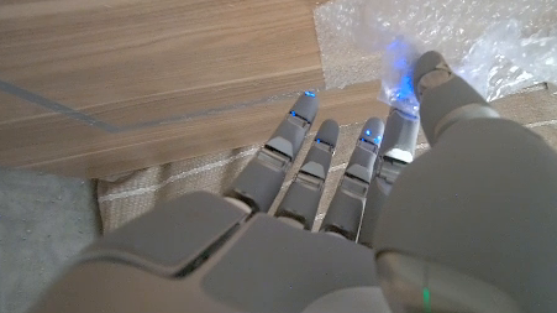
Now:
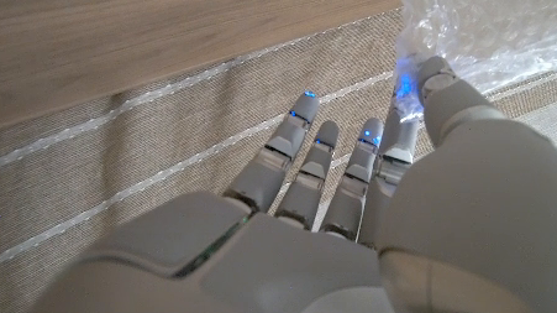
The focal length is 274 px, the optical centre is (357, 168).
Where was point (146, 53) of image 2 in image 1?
[259, 131]
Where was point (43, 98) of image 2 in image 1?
[206, 148]
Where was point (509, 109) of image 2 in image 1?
hidden
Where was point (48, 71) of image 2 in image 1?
[217, 137]
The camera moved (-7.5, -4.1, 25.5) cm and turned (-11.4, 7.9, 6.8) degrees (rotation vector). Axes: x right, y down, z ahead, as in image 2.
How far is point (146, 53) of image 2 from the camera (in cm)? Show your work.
Match in image 1: (259, 131)
Lens distortion: small, but non-square pixels can throw off triangulation
Depth ≈ 33.7 cm
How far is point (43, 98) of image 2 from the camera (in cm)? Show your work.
Match in image 1: (206, 148)
Lens distortion: small, but non-square pixels can throw off triangulation
Depth ≈ 34.1 cm
